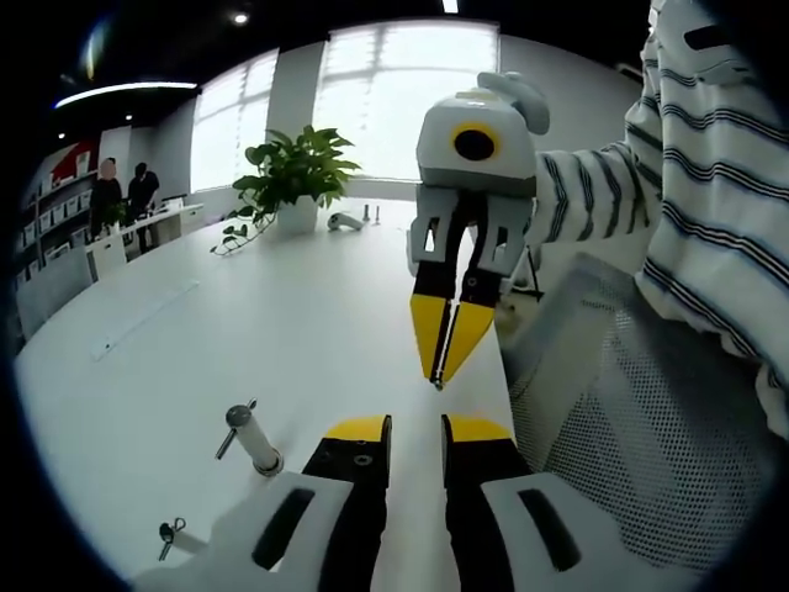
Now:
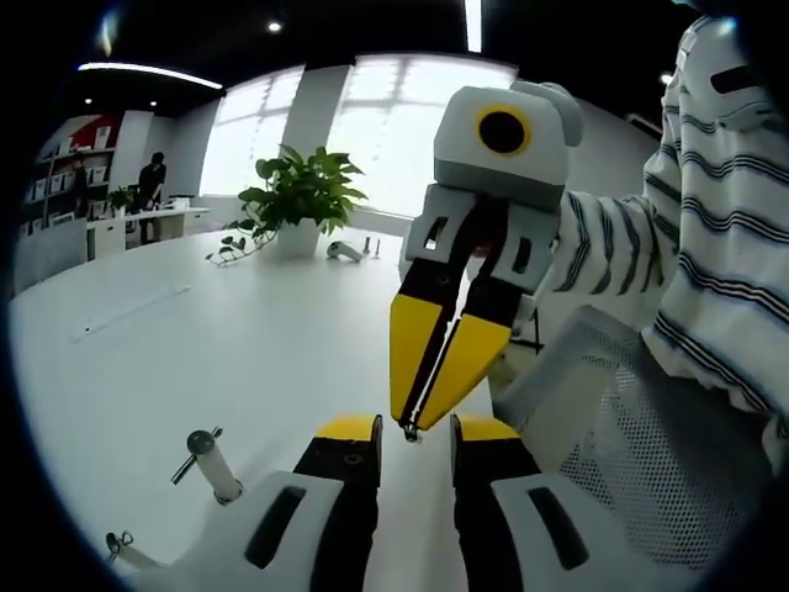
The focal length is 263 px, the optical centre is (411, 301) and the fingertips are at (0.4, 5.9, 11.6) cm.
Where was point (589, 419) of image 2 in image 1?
[592, 365]
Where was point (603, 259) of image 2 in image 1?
[583, 212]
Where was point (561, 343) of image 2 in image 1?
[559, 291]
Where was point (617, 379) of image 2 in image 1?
[616, 321]
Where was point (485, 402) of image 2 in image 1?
[494, 353]
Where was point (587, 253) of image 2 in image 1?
[566, 209]
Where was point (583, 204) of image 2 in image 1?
[559, 164]
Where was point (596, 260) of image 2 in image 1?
[576, 215]
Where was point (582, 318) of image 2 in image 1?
[575, 266]
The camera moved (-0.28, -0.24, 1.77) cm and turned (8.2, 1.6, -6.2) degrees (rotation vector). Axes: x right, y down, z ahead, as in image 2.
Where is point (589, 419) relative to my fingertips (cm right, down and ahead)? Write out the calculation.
Same point in image 1: (592, 365)
Lens distortion: too large to triangulate
Estimated depth ≈ 17.9 cm
Right of the camera ≈ 16.1 cm
Down from the camera ≈ 10.7 cm
Offset = (right, down, depth) − fingertips = (16.1, 10.7, 17.9) − (0.4, 5.9, 11.6) = (15.7, 4.8, 6.3) cm
Would closing now pinch that exact spot? no
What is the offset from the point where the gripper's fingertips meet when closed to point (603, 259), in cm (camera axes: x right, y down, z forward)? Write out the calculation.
Same point in image 1: (583, 212)
Lens distortion: too large to triangulate
Estimated depth ≈ 21.0 cm
Right of the camera ≈ 19.3 cm
Down from the camera ≈ -4.2 cm
Offset = (right, down, depth) − fingertips = (19.3, -4.2, 21.0) − (0.4, 5.9, 11.6) = (18.9, -10.1, 9.4) cm
Would closing now pinch that exact spot? no
